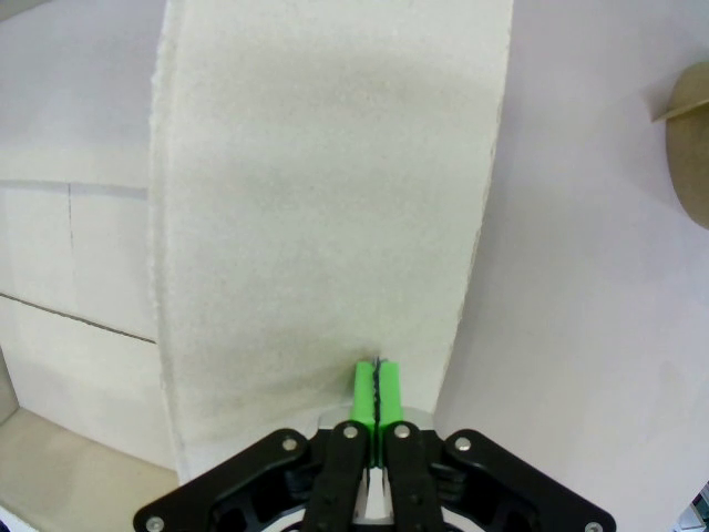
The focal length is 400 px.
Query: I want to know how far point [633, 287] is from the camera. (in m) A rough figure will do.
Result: around 0.20 metres
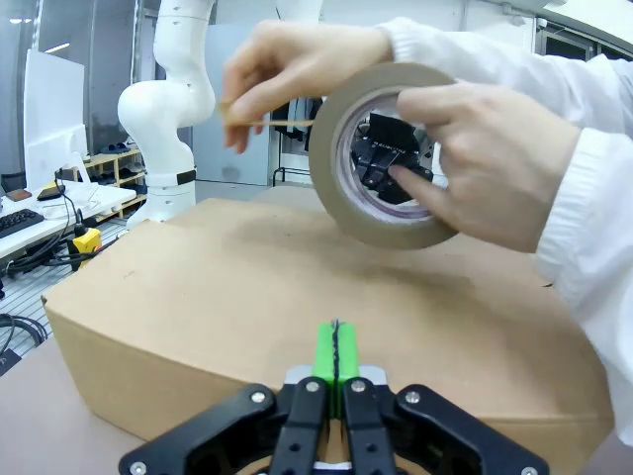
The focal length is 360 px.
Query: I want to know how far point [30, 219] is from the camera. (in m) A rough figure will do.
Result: around 0.73 metres
